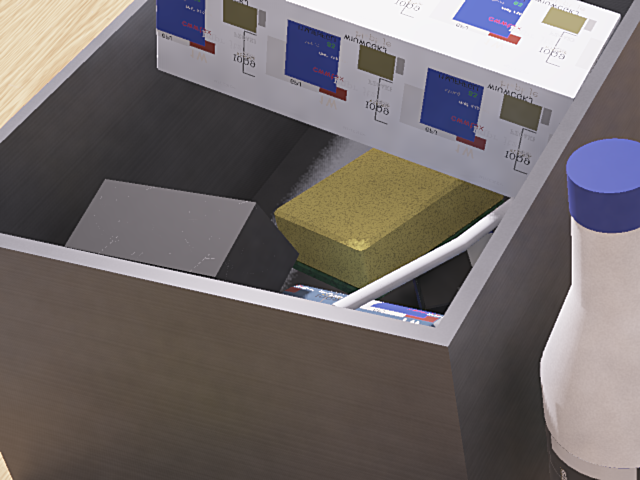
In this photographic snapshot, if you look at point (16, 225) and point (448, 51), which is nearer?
point (448, 51)

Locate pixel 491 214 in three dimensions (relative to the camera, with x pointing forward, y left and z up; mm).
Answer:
(665, -79, 12)

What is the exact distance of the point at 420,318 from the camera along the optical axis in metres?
0.648

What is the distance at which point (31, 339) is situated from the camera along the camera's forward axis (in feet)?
2.098

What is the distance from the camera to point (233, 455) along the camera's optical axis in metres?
0.624

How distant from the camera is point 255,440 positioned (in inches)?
23.95

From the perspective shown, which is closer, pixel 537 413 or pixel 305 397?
pixel 305 397

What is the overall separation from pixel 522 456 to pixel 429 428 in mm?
83

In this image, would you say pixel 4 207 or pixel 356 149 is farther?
pixel 356 149

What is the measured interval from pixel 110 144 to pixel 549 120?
0.768ft

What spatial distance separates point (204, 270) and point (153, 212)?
5.4cm

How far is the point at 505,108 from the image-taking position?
0.646 meters

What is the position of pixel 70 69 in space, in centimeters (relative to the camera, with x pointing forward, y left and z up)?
(70.9, 12.2, 8.4)

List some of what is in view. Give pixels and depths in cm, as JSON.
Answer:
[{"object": "block", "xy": [186, 234], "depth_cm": 65.5}]

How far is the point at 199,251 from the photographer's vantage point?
2.113 ft

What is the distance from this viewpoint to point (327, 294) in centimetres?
67.5

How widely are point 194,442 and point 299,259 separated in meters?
0.144

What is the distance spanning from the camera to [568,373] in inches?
20.47
